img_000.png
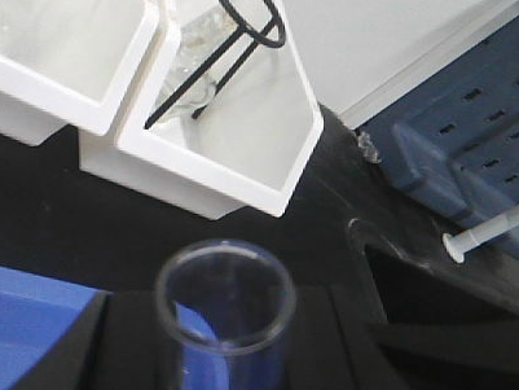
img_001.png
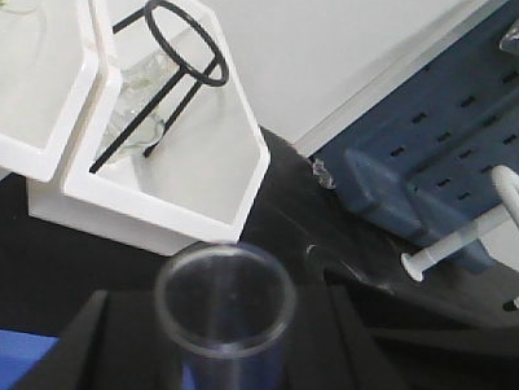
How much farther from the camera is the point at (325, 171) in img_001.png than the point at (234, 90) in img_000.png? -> 31.4 centimetres
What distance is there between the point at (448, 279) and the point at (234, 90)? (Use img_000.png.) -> approximately 44.0 centimetres
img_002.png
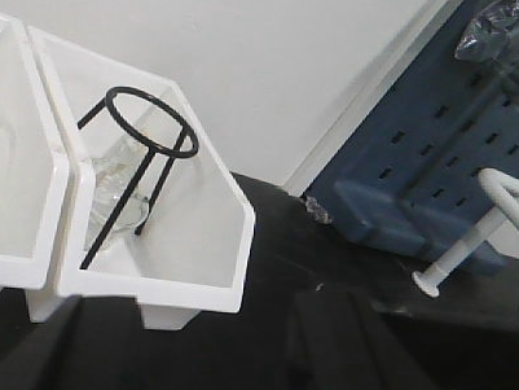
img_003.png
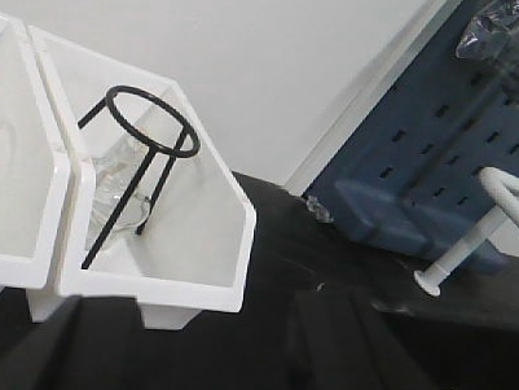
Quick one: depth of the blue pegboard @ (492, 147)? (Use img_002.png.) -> approximately 96.8 centimetres
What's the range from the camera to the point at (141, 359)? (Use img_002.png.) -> approximately 46.3 centimetres
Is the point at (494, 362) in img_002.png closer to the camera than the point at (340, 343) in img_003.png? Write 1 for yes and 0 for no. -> 0
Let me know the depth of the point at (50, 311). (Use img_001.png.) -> approximately 38.1 centimetres
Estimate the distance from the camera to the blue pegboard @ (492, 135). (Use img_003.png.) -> approximately 95.0 centimetres
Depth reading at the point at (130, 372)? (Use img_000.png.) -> approximately 8.8 centimetres
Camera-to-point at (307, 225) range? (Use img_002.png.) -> approximately 82.0 centimetres
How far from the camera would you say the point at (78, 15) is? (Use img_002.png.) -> approximately 57.7 centimetres
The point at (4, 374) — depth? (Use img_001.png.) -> approximately 31.0 centimetres
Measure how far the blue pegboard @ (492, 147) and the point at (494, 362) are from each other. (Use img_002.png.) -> approximately 32.0 centimetres
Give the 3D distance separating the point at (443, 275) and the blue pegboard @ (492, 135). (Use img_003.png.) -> approximately 22.3 centimetres
